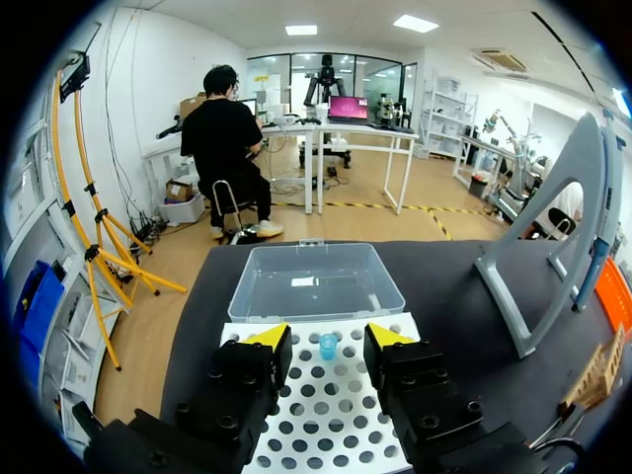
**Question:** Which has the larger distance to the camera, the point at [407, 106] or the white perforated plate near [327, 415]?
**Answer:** point at [407, 106]

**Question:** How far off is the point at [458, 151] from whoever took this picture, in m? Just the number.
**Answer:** 2.69

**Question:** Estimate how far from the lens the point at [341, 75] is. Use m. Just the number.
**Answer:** 3.92

